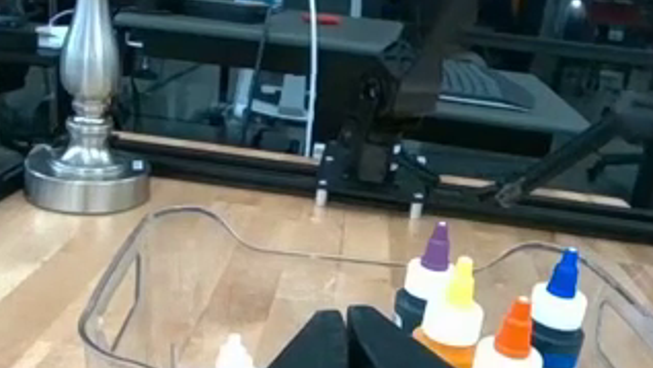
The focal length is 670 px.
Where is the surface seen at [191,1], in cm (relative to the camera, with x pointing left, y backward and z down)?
(25.1, -123.8, -33.7)

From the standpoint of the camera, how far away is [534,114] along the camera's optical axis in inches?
43.60

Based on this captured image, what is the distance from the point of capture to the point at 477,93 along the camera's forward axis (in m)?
1.202

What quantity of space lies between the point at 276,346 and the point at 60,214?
292 millimetres

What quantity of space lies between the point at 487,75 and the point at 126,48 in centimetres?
74.5

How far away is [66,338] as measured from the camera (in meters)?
0.422

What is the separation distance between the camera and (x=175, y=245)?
1.827 feet

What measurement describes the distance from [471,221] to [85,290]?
44.4 cm

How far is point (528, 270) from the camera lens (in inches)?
24.41

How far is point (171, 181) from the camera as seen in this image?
76.1 centimetres

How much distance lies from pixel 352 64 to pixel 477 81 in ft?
1.124

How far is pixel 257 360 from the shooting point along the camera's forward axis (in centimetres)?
42.7

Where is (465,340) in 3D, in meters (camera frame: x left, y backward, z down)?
(-0.065, -0.315, 0.074)

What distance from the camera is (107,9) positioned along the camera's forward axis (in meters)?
0.651

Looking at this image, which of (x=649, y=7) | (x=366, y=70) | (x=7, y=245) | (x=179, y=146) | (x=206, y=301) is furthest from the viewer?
(x=649, y=7)

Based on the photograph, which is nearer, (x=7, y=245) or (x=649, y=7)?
(x=7, y=245)

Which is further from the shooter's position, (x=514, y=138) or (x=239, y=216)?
(x=514, y=138)

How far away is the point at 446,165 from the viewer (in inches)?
39.85

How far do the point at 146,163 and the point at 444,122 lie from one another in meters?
0.508

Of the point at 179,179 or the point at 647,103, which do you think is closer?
the point at 647,103

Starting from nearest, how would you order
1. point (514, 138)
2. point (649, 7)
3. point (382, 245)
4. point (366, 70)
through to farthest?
point (382, 245), point (366, 70), point (514, 138), point (649, 7)

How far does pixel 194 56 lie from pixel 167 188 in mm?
449

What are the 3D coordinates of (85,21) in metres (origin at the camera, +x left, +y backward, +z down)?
(0.236, -0.642, -0.158)
